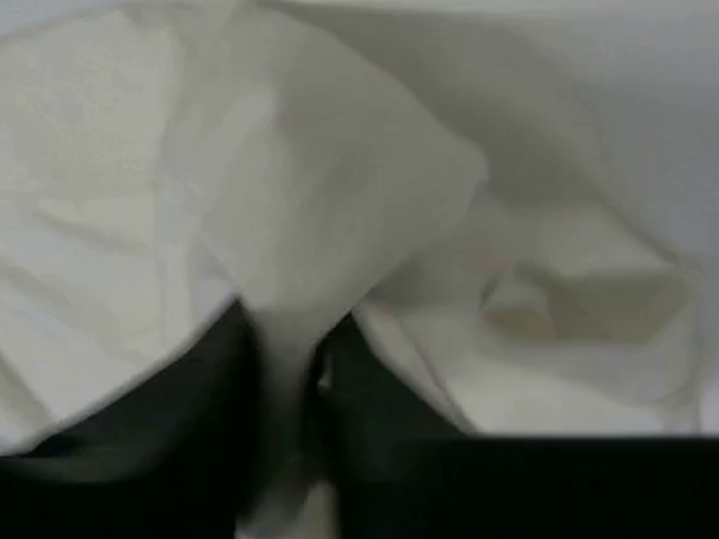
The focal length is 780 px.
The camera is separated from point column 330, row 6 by 9.9 in.
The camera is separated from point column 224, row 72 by 10.2 in.
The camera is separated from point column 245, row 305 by 5.3 in.
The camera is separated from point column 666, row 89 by 8.8 in.
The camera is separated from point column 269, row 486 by 5.1 in.
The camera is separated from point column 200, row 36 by 10.6 in.
